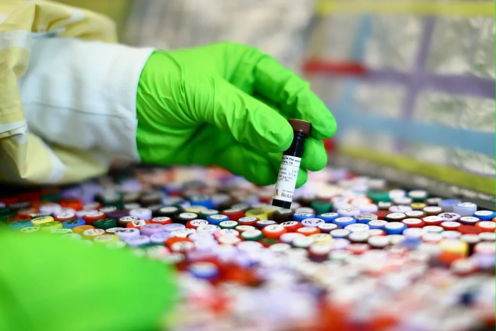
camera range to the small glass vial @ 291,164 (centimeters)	35.7
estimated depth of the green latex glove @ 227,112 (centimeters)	36.3
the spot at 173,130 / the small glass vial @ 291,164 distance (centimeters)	7.8
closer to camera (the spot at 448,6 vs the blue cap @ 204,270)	blue cap @ 204,270
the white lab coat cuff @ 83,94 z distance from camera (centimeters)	38.2
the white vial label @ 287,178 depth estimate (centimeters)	35.5
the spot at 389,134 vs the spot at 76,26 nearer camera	spot at 76,26
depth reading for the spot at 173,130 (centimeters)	39.5
